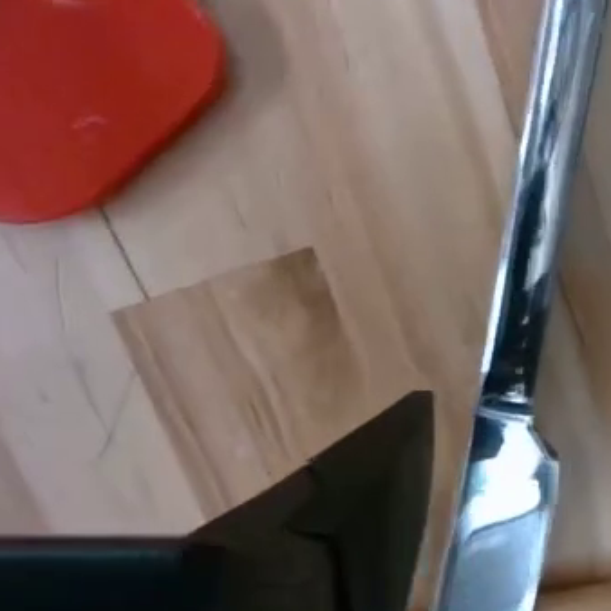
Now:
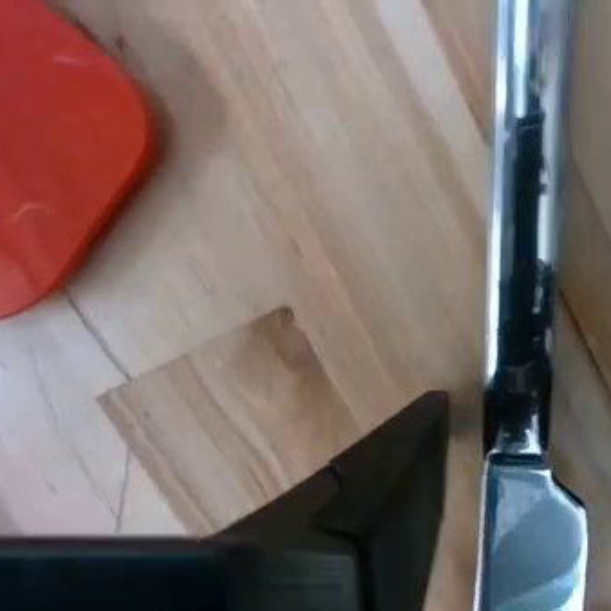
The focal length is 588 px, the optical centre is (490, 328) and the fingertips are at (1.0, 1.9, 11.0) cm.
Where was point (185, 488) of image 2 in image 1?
[182, 412]
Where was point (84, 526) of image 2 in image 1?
[72, 440]
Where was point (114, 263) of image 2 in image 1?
[155, 186]
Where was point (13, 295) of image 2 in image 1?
[51, 201]
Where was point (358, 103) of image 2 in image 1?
[407, 74]
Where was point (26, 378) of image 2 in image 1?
[44, 284]
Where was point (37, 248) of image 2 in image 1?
[88, 160]
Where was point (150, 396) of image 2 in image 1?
[165, 318]
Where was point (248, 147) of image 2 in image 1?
[302, 101]
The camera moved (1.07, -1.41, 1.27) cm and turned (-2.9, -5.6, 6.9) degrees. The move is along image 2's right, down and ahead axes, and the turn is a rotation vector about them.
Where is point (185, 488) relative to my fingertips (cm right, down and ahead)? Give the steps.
Match in image 1: (182, 412)
Lens distortion: small
Corrected for the turn = (182, 412) rotated by (2.9, 5.6, -6.9) degrees = (263, 410)
Parallax in x = 263 - 185 = 78 px
Pixels from centre = 263 - 490 = -227 px
Depth = (focal length × move right - pixels from centre × move ahead) / parallax = (588 × 1.07 - (-227) × 1.27) / 78 = (629.16 - (-288.29)) / 78 = 917.45 / 78 = 11.8 cm
Right of the camera = (x - centre x) × depth / focal length = (185 - 490) × 11.8 / 588 = -6.1 cm
Down from the camera = (y - centre y) × depth / focal length = (488 - 328) × 11.8 / 588 = 3.2 cm
From the fingertips = (right, down, depth) - fingertips = (-6.1, 3.2, 11.8) - (1.0, 1.9, 11.0) = (-7.1, 1.3, 0.8) cm
If I closed now, would that point be between the fingertips? no
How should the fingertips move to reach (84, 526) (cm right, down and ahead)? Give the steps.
Match in image 1: (72, 440)
Lens distortion: small
Corrected for the turn = (72, 440) rotated by (2.9, 5.6, -6.9) degrees = (170, 446)
Parallax in x = 170 - 84 = 86 px
Pixels from centre = 170 - 490 = -320 px
Depth = (focal length × move right - pixels from centre × move ahead) / parallax = (588 × 1.07 - (-320) × 1.27) / 86 = (629.16 - (-406.4)) / 86 = 1035.56 / 86 = 12.0 cm
Right of the camera = (x - centre x) × depth / focal length = (84 - 490) × 12.0 / 588 = -8.3 cm
Down from the camera = (y - centre y) × depth / focal length = (526 - 328) × 12.0 / 588 = 4.0 cm
From the fingertips = (right, down, depth) - fingertips = (-8.3, 4.0, 12.0) - (1.0, 1.9, 11.0) = (-9.3, 2.1, 1.0) cm
If I closed now, would that point be between the fingertips? no
